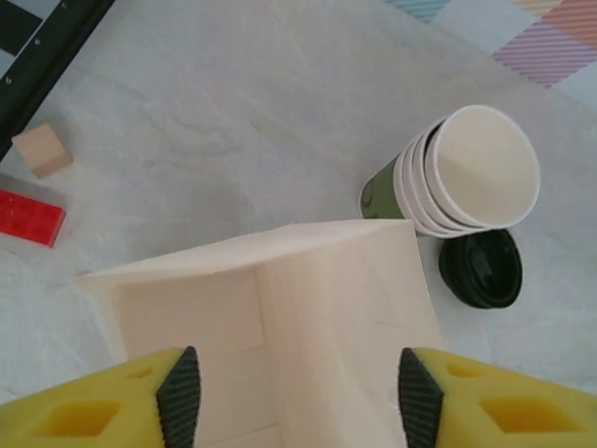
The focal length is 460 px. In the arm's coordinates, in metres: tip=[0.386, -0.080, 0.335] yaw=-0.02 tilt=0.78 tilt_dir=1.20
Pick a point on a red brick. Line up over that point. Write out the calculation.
Red brick: pixel (13, 216)
Spot straight below the gripper: (178, 335)
Gap right in the picture: about -0.131 m
Gap up in the picture: about 0.089 m
Picture right, in the arm's axes = (cos(yaw), sin(yaw)) = (cos(-0.02), sin(-0.02)) = (1.000, -0.020)
Picture up, in the arm's axes = (-sin(yaw), cos(yaw)) = (0.020, 1.000)
Move = gap right * picture right + gap up * picture up = -0.131 * (1.000, -0.020) + 0.089 * (0.020, 1.000) = (-0.129, 0.092) m
Target = tip + move = (0.386, -0.080) + (-0.129, 0.092) = (0.257, 0.012) m
Distance to move = sqrt((-0.129)^2 + 0.092^2) = 0.158 m
Already lined up (within 0.02 m)? 0.158 >= 0.02, so no
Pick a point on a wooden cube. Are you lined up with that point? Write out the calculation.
Wooden cube: pixel (44, 149)
Spot straight below the gripper: (178, 335)
Gap right in the picture: about -0.113 m
Gap up in the picture: about 0.142 m
Picture right, in the arm's axes = (cos(yaw), sin(yaw)) = (cos(-0.02), sin(-0.02)) = (1.000, -0.020)
Picture up, in the arm's axes = (-sin(yaw), cos(yaw)) = (0.020, 1.000)
Move = gap right * picture right + gap up * picture up = -0.113 * (1.000, -0.020) + 0.142 * (0.020, 1.000) = (-0.110, 0.144) m
Target = tip + move = (0.386, -0.080) + (-0.110, 0.144) = (0.276, 0.064) m
Distance to move = sqrt((-0.110)^2 + 0.144^2) = 0.181 m
Lined up (within 0.02 m)? 0.181 >= 0.02, so no
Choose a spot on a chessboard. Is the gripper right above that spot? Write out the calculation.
Chessboard: pixel (1, 37)
Spot straight below the gripper: (178, 335)
Gap right in the picture: about -0.152 m
Gap up in the picture: about 0.226 m
Picture right, in the arm's axes = (cos(yaw), sin(yaw)) = (cos(-0.02), sin(-0.02)) = (1.000, -0.020)
Picture up, in the arm's axes = (-sin(yaw), cos(yaw)) = (0.020, 1.000)
Move = gap right * picture right + gap up * picture up = -0.152 * (1.000, -0.020) + 0.226 * (0.020, 1.000) = (-0.147, 0.229) m
Target = tip + move = (0.386, -0.080) + (-0.147, 0.229) = (0.239, 0.149) m
Distance to move = sqrt((-0.147)^2 + 0.229^2) = 0.272 m
Lined up (within 0.02 m)? 0.272 >= 0.02, so no
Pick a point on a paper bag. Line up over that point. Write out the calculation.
Paper bag: pixel (278, 314)
Spot straight below the gripper: (178, 335)
Gap right in the picture: about 0.079 m
Gap up in the picture: about 0.017 m
Picture right, in the arm's axes = (cos(yaw), sin(yaw)) = (cos(-0.02), sin(-0.02)) = (1.000, -0.020)
Picture up, in the arm's axes = (-sin(yaw), cos(yaw)) = (0.020, 1.000)
Move = gap right * picture right + gap up * picture up = 0.079 * (1.000, -0.020) + 0.017 * (0.020, 1.000) = (0.079, 0.015) m
Target = tip + move = (0.386, -0.080) + (0.079, 0.015) = (0.465, -0.065) m
Distance to move = sqrt(0.079^2 + 0.015^2) = 0.080 m
Already lined up (within 0.02 m)? 0.080 >= 0.02, so no
